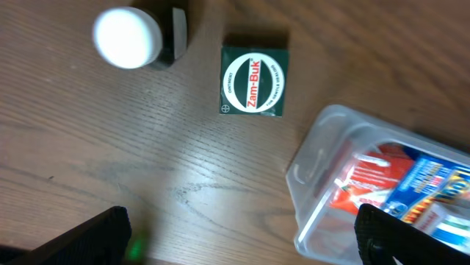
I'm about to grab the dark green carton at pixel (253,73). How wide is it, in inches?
2.3 in.
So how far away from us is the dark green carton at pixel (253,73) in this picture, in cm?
21.5 cm.
